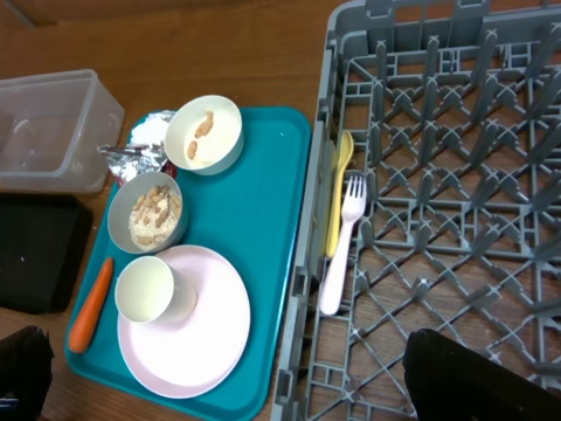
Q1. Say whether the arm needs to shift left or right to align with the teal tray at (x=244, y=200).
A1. right

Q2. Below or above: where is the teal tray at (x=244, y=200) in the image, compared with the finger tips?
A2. above

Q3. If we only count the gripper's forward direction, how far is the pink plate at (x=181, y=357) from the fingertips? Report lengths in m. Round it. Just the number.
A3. 0.28

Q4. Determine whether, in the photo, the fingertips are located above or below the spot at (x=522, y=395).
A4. above

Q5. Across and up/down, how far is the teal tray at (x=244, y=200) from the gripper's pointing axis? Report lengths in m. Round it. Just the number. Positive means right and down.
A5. 0.02, 0.14

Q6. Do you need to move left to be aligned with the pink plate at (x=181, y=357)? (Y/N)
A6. Y

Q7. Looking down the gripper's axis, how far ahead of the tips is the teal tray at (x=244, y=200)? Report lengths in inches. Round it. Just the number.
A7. 16

